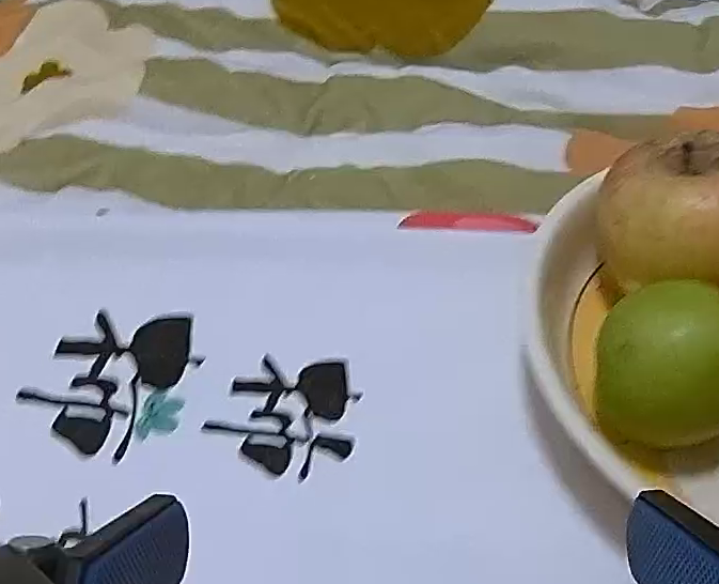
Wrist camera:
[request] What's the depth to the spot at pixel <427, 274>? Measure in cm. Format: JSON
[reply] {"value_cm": 32.0}
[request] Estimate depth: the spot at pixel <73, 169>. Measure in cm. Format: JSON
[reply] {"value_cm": 71.2}
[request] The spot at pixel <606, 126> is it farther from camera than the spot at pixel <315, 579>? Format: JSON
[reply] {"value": true}
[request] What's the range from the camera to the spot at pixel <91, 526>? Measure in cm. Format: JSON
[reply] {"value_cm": 24.5}
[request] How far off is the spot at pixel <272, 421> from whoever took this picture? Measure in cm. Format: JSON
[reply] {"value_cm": 27.2}
